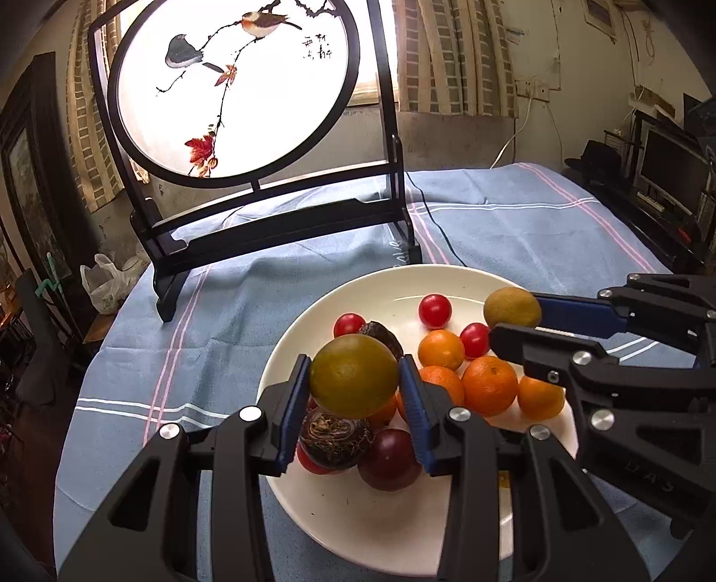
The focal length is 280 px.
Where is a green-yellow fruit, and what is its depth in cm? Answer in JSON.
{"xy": [353, 375], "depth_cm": 10.4}
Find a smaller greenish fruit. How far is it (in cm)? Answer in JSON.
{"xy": [511, 307], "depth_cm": 10.6}
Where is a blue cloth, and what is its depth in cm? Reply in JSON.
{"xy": [513, 224], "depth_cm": 36.0}
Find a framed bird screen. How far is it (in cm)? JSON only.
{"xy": [233, 88], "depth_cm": 21.4}
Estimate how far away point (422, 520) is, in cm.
12.6
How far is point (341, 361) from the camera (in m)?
0.107
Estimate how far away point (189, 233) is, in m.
0.467
